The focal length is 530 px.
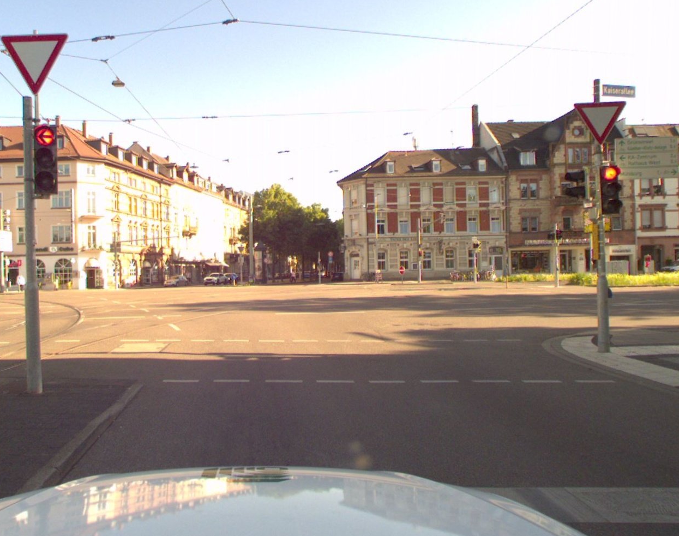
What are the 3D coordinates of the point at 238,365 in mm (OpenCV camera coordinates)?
(-1578, 1465, 7879)

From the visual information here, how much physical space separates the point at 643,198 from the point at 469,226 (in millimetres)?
17317

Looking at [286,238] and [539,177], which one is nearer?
[539,177]

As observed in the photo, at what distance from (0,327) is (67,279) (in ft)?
163

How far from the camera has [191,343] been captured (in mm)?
9879

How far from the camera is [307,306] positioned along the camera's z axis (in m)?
19.4

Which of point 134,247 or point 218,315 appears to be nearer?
point 218,315

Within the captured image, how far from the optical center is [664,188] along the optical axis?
65.0 metres

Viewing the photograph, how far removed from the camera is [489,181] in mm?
61570

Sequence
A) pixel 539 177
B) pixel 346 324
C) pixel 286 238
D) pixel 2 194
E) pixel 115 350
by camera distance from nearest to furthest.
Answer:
pixel 115 350, pixel 346 324, pixel 2 194, pixel 539 177, pixel 286 238

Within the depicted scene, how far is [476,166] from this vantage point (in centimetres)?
6218

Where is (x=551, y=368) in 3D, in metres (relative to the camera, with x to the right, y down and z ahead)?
(3.00, 1.47, 8.60)

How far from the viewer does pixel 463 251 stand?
61.0m

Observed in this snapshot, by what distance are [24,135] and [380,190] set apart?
5486cm

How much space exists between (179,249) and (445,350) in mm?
70714

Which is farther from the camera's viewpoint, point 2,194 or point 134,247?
point 134,247

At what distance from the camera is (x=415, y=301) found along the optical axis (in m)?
22.2

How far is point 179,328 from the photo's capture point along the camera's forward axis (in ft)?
40.3

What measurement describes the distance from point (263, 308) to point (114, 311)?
5223 mm

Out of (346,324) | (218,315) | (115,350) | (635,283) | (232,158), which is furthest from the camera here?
(635,283)

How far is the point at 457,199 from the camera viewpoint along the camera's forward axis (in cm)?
6094

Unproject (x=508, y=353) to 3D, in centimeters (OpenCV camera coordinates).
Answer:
(278, 145, 988)

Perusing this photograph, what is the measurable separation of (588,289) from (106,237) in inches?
1853
